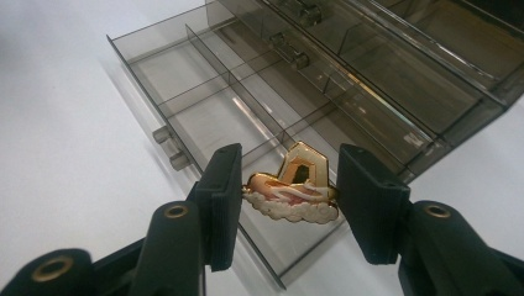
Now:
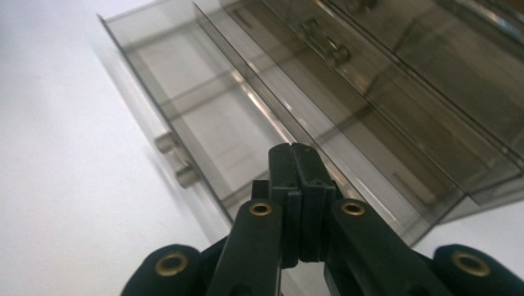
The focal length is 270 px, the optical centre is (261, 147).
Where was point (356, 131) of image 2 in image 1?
[323, 125]
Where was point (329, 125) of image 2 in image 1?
[298, 118]
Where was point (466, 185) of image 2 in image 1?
[404, 159]
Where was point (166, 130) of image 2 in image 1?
[162, 125]
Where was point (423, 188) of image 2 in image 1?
hidden
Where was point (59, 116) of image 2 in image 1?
[72, 117]
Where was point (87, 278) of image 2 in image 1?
[96, 244]
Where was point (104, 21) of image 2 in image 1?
[111, 41]
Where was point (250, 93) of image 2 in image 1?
[233, 96]
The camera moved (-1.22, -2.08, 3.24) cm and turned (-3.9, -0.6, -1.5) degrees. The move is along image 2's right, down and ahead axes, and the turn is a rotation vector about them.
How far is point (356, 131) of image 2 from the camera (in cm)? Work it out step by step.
In image 1: (323, 125)
Lens distortion: small
Without the rotation = (323, 125) rotated by (3.9, 0.6, 1.5) degrees = (327, 108)
Disparity in x = 327 - 356 = -29 px
Pixels from centre = 327 - 261 = 66 px
Depth = (focal length * move right - pixels from centre * move ahead) / disparity = (270 * (-1.22) - 66 * 3.24) / (-29) = (-329.4 - 213.84) / (-29) = -543.24 / (-29) = 18.7 cm
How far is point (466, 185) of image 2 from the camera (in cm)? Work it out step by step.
In image 1: (404, 159)
Lens distortion: small
Without the rotation = (404, 159) rotated by (3.9, 0.6, 1.5) degrees = (407, 144)
Disparity in x = 407 - 466 = -59 px
Pixels from centre = 407 - 261 = 146 px
Depth = (focal length * move right - pixels from centre * move ahead) / disparity = (270 * (-1.22) - 146 * 3.24) / (-59) = (-329.4 - 473.04) / (-59) = -802.44 / (-59) = 13.6 cm
